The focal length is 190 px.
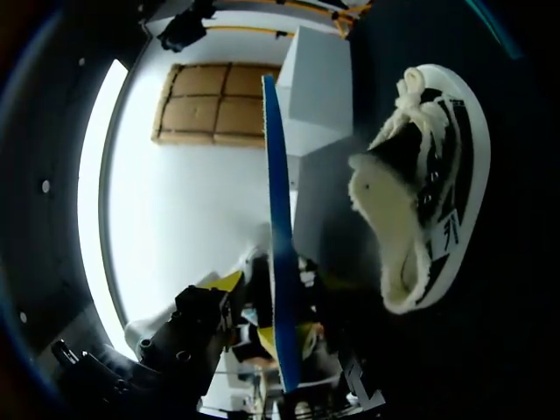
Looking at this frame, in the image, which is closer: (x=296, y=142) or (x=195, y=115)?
(x=296, y=142)

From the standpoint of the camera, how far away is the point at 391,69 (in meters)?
0.204

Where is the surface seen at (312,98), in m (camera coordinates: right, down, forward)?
(0.065, -0.220, 0.326)

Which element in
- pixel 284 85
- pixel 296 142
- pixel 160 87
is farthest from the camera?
pixel 160 87

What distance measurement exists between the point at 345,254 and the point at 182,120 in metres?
1.536

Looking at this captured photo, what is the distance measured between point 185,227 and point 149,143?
0.858 metres

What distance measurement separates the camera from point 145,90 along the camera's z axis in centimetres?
124.1

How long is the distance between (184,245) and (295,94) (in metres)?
1.513

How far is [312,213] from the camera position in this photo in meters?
0.547

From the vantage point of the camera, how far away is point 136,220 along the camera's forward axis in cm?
133.0

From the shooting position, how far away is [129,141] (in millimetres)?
1263

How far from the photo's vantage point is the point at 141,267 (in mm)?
1345

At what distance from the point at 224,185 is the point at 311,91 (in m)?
1.255

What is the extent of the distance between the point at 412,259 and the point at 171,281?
1.820 m

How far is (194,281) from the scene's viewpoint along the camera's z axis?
1464 mm

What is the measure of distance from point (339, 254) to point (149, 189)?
5.360 ft

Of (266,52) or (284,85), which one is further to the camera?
(266,52)

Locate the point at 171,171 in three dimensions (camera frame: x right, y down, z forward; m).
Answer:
(-0.927, -0.301, 1.374)

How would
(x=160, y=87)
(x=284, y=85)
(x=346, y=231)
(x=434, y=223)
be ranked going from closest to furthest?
(x=434, y=223)
(x=346, y=231)
(x=284, y=85)
(x=160, y=87)

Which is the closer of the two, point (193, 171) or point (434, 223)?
point (434, 223)

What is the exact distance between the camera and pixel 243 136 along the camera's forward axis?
1.349m

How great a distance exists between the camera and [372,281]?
24.8 cm

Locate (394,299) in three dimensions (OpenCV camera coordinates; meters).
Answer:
(0.118, 0.096, 0.149)
